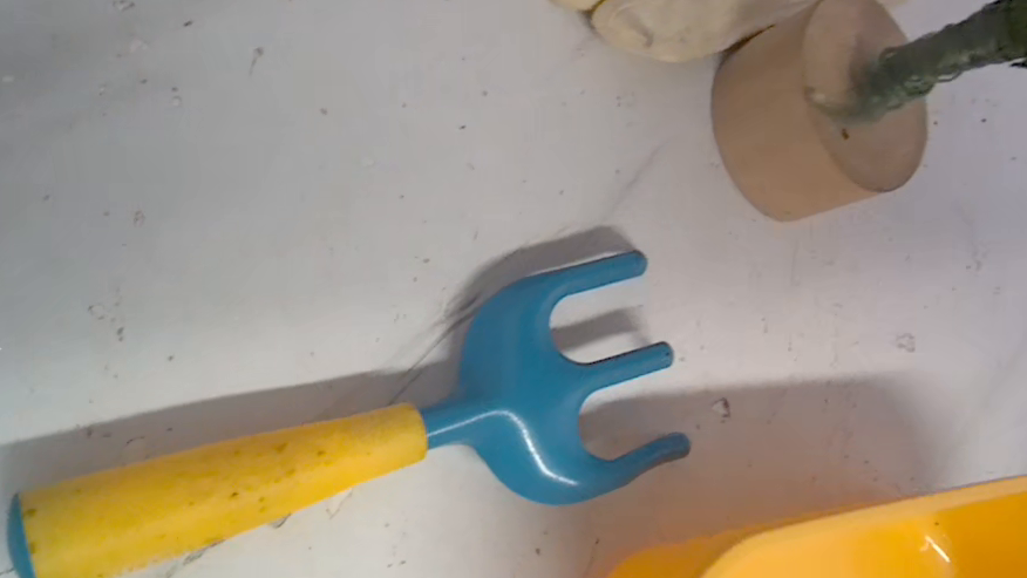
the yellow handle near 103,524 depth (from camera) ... 18.7 cm
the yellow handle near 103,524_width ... 2.2 cm
